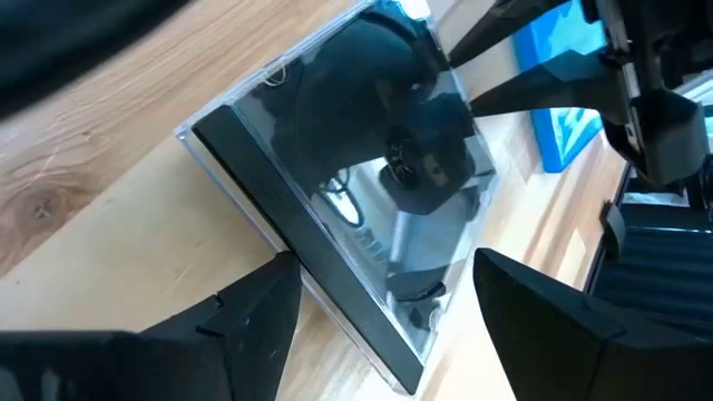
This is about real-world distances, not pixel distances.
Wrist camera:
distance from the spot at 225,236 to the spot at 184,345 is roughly 0.10 m
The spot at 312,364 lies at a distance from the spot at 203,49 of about 0.14 m.
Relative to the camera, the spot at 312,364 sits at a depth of 0.16 m.
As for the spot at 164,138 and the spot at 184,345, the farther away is the spot at 164,138.
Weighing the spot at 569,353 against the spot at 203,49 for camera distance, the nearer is the spot at 569,353.
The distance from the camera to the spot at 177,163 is 0.13 m.
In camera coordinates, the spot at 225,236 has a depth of 0.14 m.
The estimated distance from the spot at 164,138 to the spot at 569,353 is 0.13 m.
